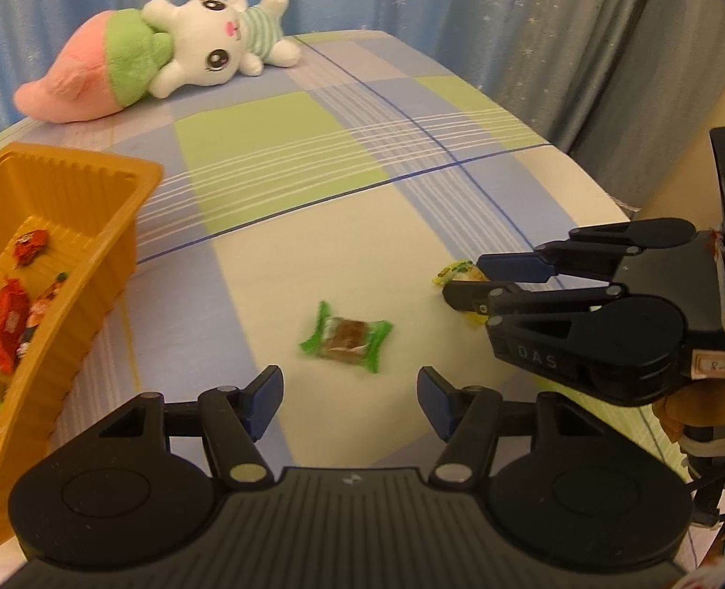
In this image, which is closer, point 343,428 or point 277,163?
point 343,428

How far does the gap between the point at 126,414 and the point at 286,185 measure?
0.699ft

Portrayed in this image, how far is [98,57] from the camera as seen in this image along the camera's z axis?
0.693ft

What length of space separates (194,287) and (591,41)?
127.3 centimetres

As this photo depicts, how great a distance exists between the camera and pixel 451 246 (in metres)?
0.241

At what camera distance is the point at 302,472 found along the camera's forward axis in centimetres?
6.1

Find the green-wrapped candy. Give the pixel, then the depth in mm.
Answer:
(346, 338), 182 mm

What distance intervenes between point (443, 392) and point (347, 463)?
8.1cm

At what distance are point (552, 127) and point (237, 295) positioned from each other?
4.180 ft

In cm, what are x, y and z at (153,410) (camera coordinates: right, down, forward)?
(-5.5, 3.1, 7.8)

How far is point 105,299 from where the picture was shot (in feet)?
0.542

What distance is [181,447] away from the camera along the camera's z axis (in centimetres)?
14.8

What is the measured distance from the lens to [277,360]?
0.605 feet

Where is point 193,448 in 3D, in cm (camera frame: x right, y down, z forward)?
(-8.3, 7.7, 14.9)

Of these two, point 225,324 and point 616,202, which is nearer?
point 225,324

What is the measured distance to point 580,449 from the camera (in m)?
0.061

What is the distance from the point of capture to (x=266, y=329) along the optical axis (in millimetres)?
193

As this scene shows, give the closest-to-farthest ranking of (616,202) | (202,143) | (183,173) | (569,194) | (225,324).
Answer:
(225,324)
(183,173)
(202,143)
(569,194)
(616,202)
